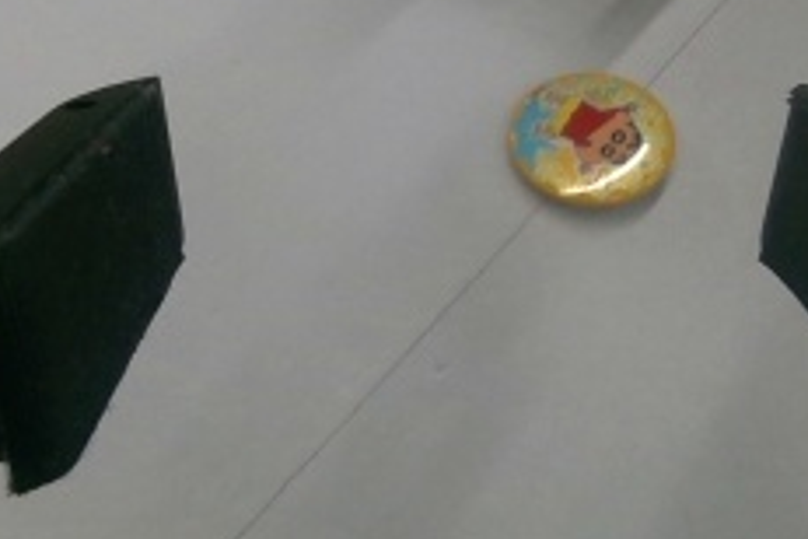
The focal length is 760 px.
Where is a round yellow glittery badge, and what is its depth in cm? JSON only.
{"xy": [589, 138], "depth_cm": 20.1}
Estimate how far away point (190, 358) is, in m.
0.179
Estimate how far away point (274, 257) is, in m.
0.191
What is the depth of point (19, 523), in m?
0.160
